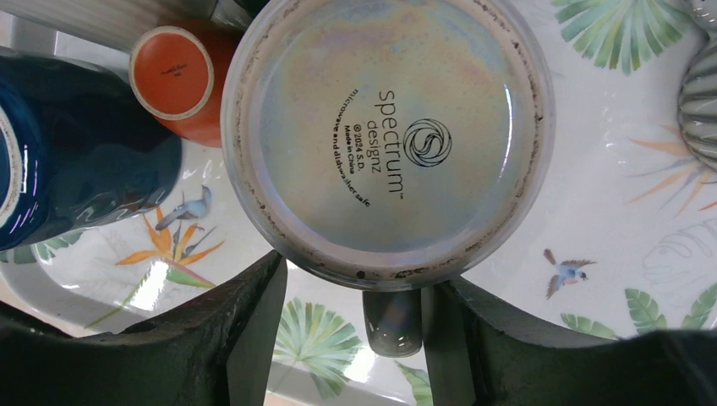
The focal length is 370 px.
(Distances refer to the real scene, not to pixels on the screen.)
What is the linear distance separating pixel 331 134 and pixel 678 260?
0.762 ft

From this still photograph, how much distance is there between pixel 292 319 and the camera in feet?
0.76

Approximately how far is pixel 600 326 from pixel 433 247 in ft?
0.63

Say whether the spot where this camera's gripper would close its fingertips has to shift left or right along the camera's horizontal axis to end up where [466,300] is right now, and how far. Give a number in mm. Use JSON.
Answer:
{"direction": "right", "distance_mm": 31}

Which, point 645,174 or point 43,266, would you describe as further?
point 43,266

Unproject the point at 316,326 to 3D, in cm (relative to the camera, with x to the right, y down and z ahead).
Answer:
(-2.7, 7.7, 23.2)

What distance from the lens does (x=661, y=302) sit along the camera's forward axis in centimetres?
21.6

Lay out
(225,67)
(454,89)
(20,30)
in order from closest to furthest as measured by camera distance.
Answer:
(454,89) → (225,67) → (20,30)

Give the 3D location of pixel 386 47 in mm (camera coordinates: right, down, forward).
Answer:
(7, -38, 88)

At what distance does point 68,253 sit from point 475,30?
274 millimetres

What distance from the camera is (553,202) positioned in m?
0.21

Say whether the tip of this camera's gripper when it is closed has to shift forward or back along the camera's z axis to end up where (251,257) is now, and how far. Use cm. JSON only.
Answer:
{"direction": "forward", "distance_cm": 7.6}

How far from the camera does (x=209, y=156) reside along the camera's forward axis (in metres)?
0.21

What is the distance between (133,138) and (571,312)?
0.861 feet

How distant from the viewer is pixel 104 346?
0.136 feet

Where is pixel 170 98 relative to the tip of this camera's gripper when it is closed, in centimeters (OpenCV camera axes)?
(-7.6, -6.6, 0.5)

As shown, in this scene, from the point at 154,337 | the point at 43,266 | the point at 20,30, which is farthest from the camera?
the point at 43,266

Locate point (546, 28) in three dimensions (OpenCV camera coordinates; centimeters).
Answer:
(9.8, -9.3, 18.9)

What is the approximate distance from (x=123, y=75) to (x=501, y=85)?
21.4 cm

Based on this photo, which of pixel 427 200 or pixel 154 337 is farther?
pixel 427 200

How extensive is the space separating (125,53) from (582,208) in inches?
10.84

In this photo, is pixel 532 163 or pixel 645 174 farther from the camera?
pixel 645 174

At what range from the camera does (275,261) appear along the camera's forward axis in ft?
0.42

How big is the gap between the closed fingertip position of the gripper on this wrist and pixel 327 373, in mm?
129

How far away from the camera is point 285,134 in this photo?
92mm

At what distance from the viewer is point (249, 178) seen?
0.10 m

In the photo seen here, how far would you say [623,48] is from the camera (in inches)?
7.45
